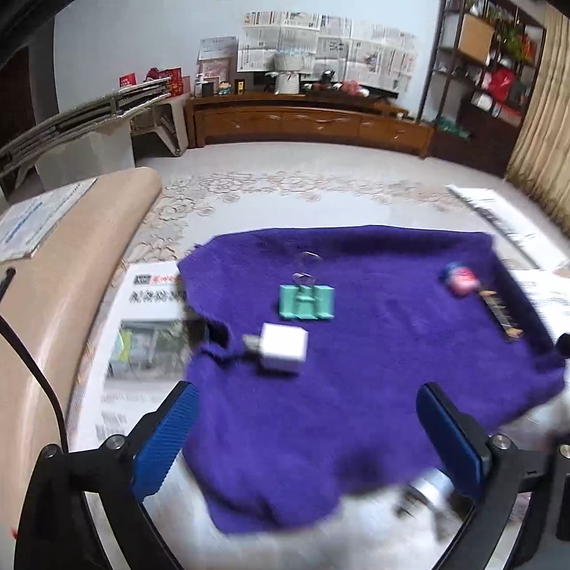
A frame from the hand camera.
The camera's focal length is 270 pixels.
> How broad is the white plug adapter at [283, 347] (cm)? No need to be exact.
4 centimeters
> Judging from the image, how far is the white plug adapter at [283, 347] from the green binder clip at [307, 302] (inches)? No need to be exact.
2 inches
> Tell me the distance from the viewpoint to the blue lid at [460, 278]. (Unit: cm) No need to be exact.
25 centimeters
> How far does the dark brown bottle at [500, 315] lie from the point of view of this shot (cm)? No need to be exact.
24 centimeters
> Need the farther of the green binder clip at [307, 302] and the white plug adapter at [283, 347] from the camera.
The green binder clip
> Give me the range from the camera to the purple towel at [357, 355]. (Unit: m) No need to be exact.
0.21 meters
